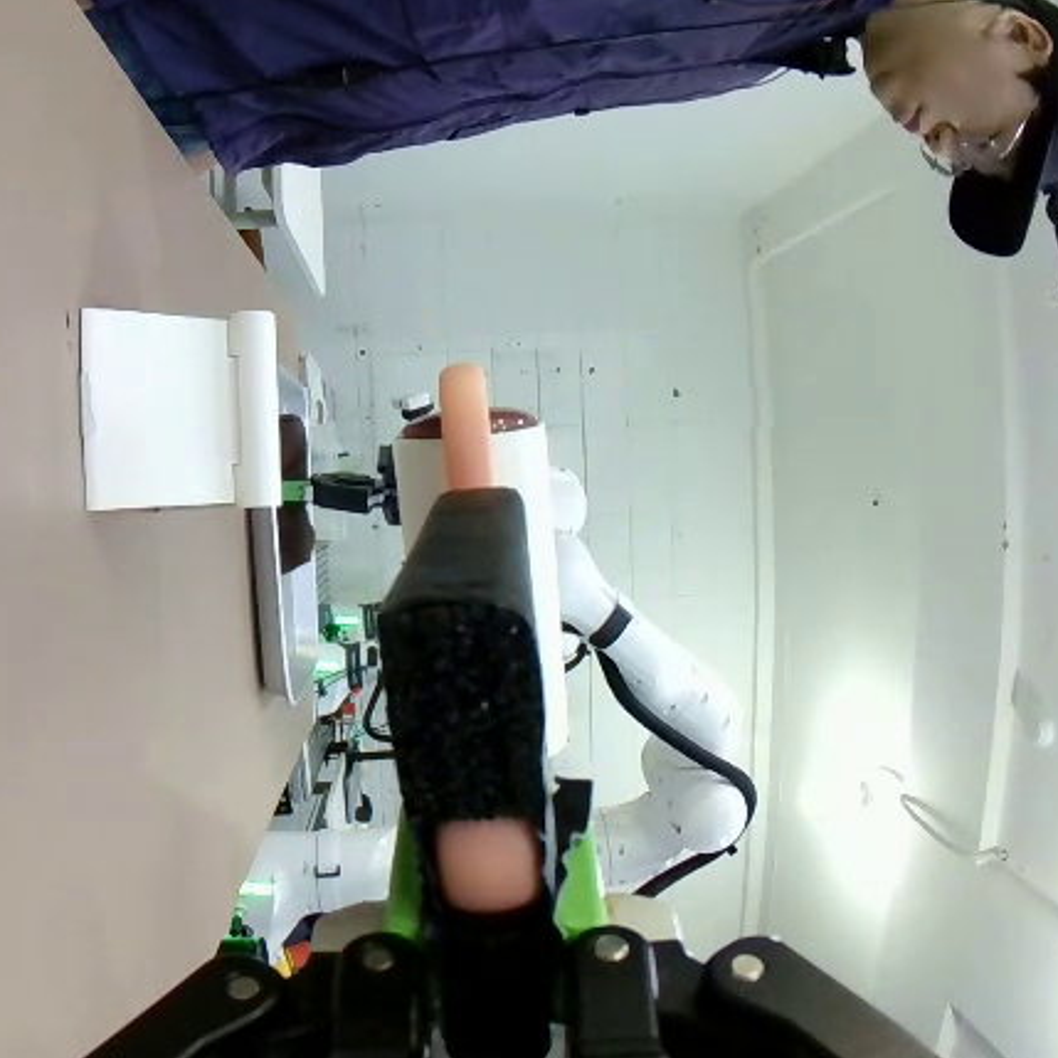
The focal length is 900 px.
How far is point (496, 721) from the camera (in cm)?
9.1
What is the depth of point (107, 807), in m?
0.43
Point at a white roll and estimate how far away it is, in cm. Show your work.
Location: (255, 336)
Opposite edges: (250, 311), (259, 506)
Apparent size = sqrt((259 - 250)^2 + (506 - 311)^2) = 195 px
Physical size ≈ 10.6 cm
Depth = focal length * physical size / apparent size = 900 * 10.6 / 195 = 48.9 cm
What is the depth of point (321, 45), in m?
0.61
